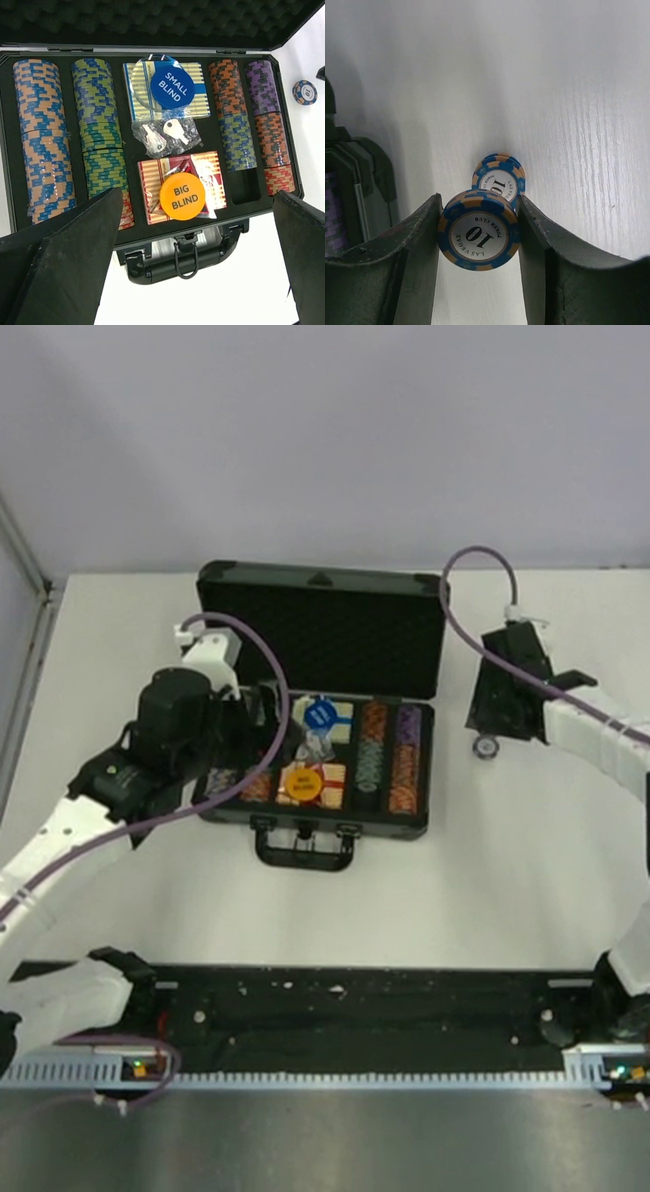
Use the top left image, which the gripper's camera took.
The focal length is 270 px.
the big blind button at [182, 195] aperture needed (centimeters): 5
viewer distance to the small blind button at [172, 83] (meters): 0.28
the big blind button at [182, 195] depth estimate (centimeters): 27
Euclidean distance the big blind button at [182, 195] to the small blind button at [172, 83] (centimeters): 12
